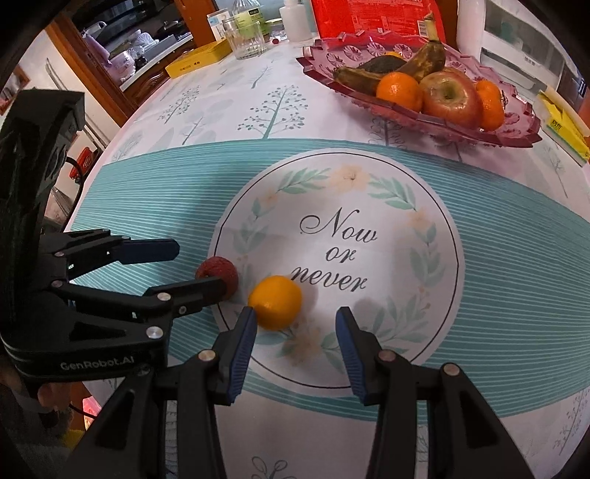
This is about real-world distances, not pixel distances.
how far between the spot at pixel (221, 232) and the spot at pixel (405, 244)
Roughly is fine.
Somewhere around 15 centimeters.
what is the distance from camera to the spot at pixel (301, 350) minus the distance to the spot at pixel (191, 303)
Roughly is fine.
The spot at pixel (301, 350) is 3 centimeters farther back.
So which is further, the spot at pixel (405, 244) or the spot at pixel (221, 232)?
It would be the spot at pixel (221, 232).
delta depth the spot at pixel (414, 150) vs the spot at pixel (322, 297)? Roughly is fine.
Close to 3 centimeters.
The spot at pixel (186, 209) is how far from the camera? Roughly is fine.
Maybe 21 centimeters.
What's the 3D distance the spot at pixel (301, 350) to the spot at pixel (191, 303)? Roughly is fine.
I get 8 centimeters.
